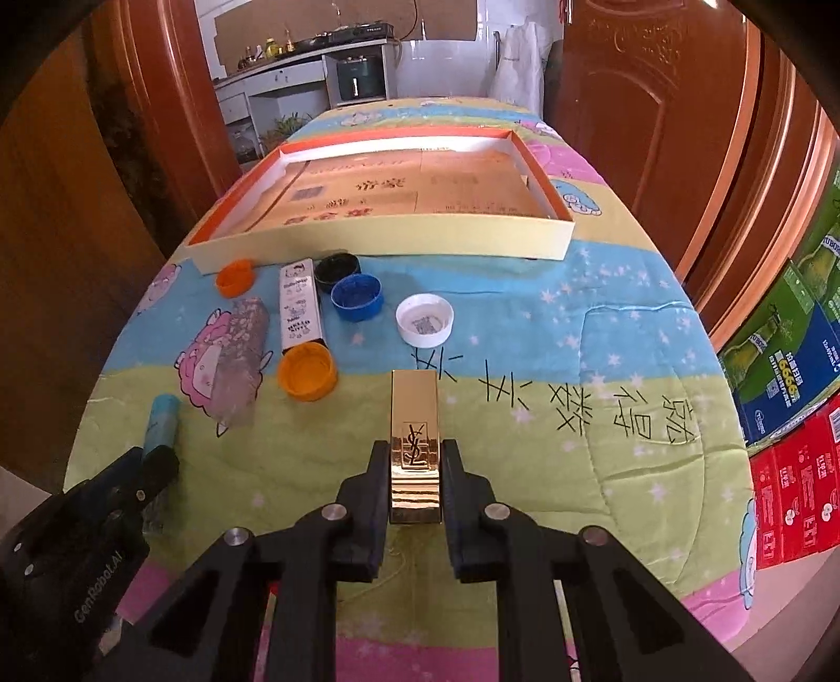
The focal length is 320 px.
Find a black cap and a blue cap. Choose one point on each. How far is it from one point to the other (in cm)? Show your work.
Black cap: pixel (337, 270), depth ≈ 19.8 cm
Blue cap: pixel (357, 297), depth ≈ 18.7 cm
Offset across the image ≈ 2.6 cm
Depth offset = 19.8 − 18.7 = 1.1 cm
Straight-line distance = √(offset across the image² + depth offset²) = √(2.6² + 1.1²) = 2.8 cm
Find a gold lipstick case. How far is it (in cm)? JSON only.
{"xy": [415, 446], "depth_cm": 10.9}
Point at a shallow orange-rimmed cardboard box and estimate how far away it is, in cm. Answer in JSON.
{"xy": [378, 244], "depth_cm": 20.8}
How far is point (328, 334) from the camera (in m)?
0.180
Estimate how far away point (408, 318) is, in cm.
17.5
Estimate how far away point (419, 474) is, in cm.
10.4
